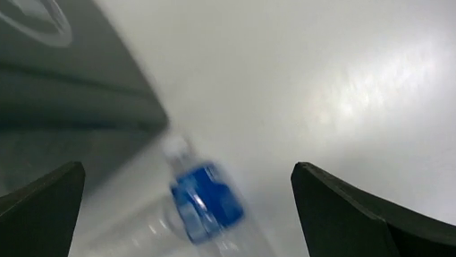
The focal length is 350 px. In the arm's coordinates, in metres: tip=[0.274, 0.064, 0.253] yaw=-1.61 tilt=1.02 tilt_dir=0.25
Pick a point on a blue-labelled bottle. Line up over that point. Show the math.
Blue-labelled bottle: pixel (209, 202)
Going straight down, the gripper lands at: (287, 157)
Error right in the image: about -0.070 m
Error up in the image: about -0.045 m
Image right, in the arm's axes = (cos(yaw), sin(yaw)) = (cos(-1.61), sin(-1.61)) = (-0.039, -0.999)
Image up, in the arm's axes = (-sin(yaw), cos(yaw)) = (0.999, -0.039)
Move = error right * image right + error up * image up = -0.070 * (-0.039, -0.999) + (-0.045) * (0.999, -0.039) = (-0.042, 0.072) m
Goal = tip + move = (0.274, 0.064) + (-0.042, 0.072) = (0.232, 0.136) m
Length of the move = sqrt((-0.042)^2 + 0.072^2) = 0.083 m
Lined up before the move (within 0.02 m)? 0.083 >= 0.02, so no
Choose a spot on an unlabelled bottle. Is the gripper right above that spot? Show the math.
Unlabelled bottle: pixel (124, 243)
Going straight down, the gripper lands at: (287, 157)
Error right in the image: about -0.210 m
Error up in the image: about -0.111 m
Image right, in the arm's axes = (cos(yaw), sin(yaw)) = (cos(-1.61), sin(-1.61)) = (-0.039, -0.999)
Image up, in the arm's axes = (-sin(yaw), cos(yaw)) = (0.999, -0.039)
Move = error right * image right + error up * image up = -0.210 * (-0.039, -0.999) + (-0.111) * (0.999, -0.039) = (-0.103, 0.214) m
Goal = tip + move = (0.274, 0.064) + (-0.103, 0.214) = (0.171, 0.278) m
Length of the move = sqrt((-0.103)^2 + 0.214^2) = 0.237 m
Lined up (within 0.02 m)? 0.237 >= 0.02, so no
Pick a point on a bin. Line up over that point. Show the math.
Bin: pixel (8, 50)
Going straight down, the gripper lands at: (287, 157)
Error right in the image: about -0.139 m
Error up in the image: about 0.075 m
Image right, in the arm's axes = (cos(yaw), sin(yaw)) = (cos(-1.61), sin(-1.61)) = (-0.039, -0.999)
Image up, in the arm's axes = (-sin(yaw), cos(yaw)) = (0.999, -0.039)
Move = error right * image right + error up * image up = -0.139 * (-0.039, -0.999) + 0.075 * (0.999, -0.039) = (0.080, 0.136) m
Goal = tip + move = (0.274, 0.064) + (0.080, 0.136) = (0.354, 0.200) m
Length of the move = sqrt(0.080^2 + 0.136^2) = 0.158 m
Lined up before the move (within 0.02 m)? 0.158 >= 0.02, so no
